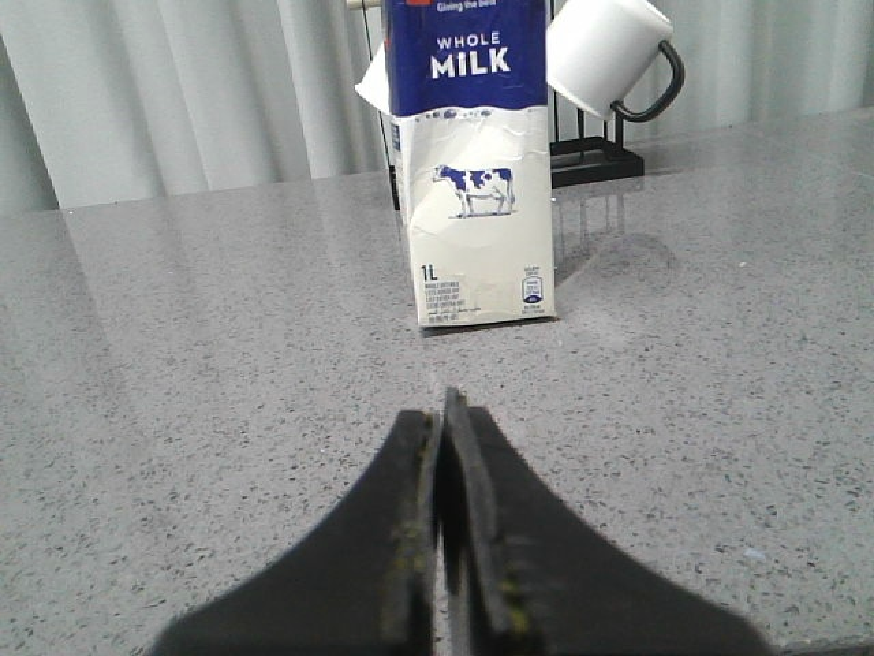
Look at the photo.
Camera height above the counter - 6.2 inches.
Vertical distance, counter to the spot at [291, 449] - 0.0 inches.
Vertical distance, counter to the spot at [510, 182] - 3.1 inches.
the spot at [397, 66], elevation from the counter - 5.4 inches.
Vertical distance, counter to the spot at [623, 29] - 5.0 inches.
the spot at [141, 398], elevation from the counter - 0.0 inches.
